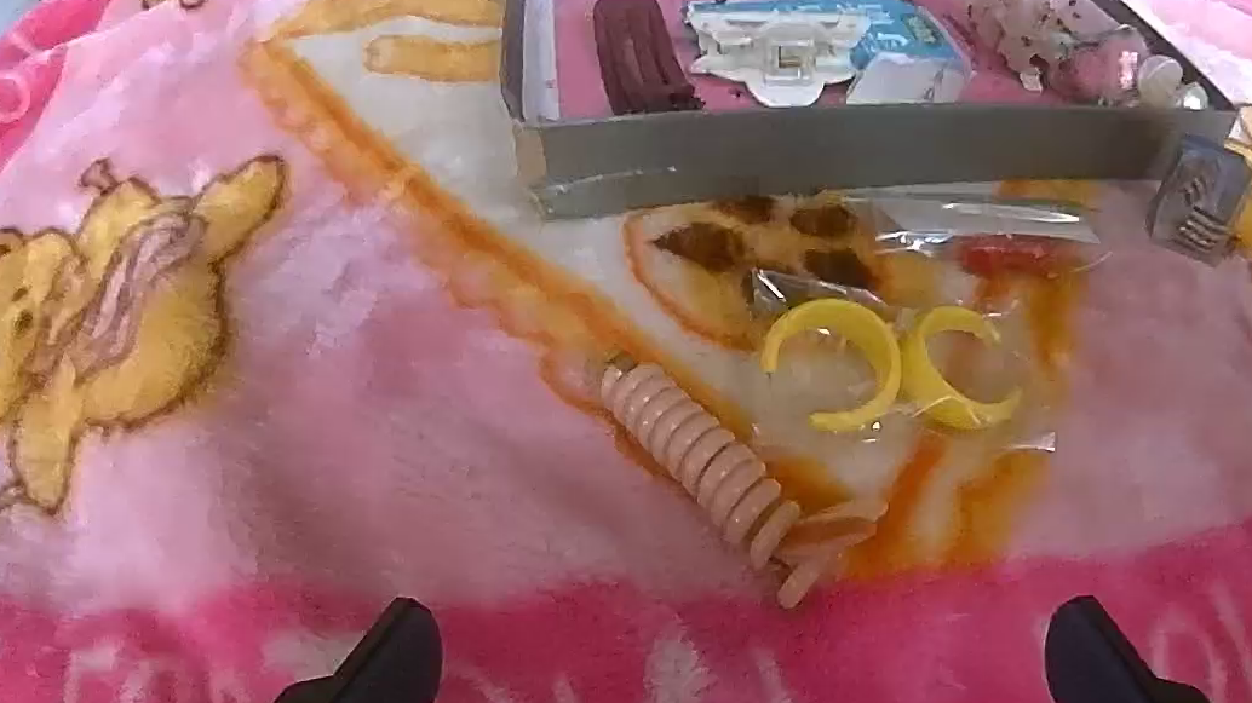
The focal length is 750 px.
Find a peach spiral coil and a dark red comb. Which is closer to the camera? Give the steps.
Peach spiral coil: pixel (708, 470), depth ≈ 17.7 cm
Dark red comb: pixel (633, 45), depth ≈ 29.6 cm
Compare the depths: 17.7 < 29.6
Closer: peach spiral coil
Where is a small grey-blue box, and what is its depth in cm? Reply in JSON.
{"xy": [1199, 197], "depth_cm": 23.7}
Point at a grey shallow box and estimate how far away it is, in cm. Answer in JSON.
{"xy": [836, 148], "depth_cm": 24.2}
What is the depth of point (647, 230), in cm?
23.9
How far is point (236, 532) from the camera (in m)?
0.156
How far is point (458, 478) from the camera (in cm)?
17.9
